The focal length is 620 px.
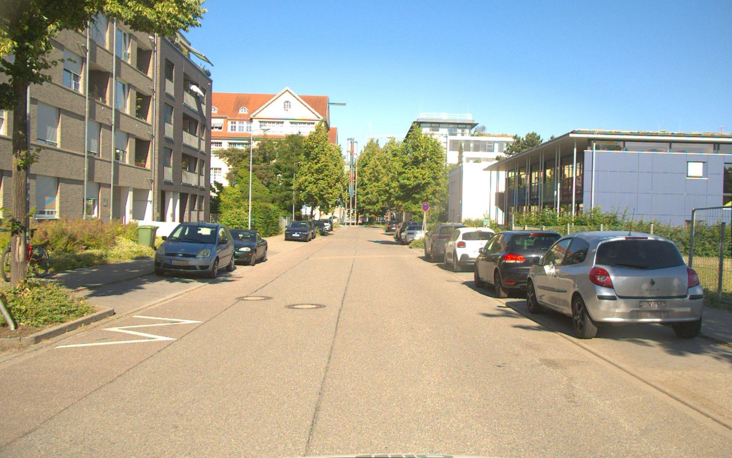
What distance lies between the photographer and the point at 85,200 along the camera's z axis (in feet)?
103

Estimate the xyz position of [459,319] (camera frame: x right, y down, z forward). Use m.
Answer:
(1.50, 1.54, 10.55)

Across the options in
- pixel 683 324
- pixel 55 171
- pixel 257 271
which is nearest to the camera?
pixel 683 324

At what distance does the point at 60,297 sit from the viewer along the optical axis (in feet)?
30.1

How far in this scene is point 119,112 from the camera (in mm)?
35510

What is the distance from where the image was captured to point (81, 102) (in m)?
30.8

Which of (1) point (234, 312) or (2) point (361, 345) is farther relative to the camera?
(1) point (234, 312)

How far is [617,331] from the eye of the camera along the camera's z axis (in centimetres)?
853

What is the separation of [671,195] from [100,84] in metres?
34.9

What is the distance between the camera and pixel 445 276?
19588mm

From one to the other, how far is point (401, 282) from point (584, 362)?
10141mm

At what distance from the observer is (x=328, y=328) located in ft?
30.6

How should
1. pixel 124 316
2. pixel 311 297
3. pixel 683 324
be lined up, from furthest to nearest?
pixel 311 297 → pixel 124 316 → pixel 683 324

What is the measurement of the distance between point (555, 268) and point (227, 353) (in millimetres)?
5790

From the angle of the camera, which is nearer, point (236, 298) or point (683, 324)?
point (683, 324)

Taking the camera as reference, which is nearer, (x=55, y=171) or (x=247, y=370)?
(x=247, y=370)

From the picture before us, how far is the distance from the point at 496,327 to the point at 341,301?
3.79 meters

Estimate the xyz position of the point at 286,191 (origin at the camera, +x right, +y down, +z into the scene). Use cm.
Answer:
(-959, -355, 6894)

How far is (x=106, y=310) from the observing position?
34.1 ft

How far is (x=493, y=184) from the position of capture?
75.2 meters

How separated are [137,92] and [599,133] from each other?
30.1 metres

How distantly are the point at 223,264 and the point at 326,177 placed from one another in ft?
125

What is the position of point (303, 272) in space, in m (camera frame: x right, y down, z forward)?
(-2.20, 1.44, 19.79)
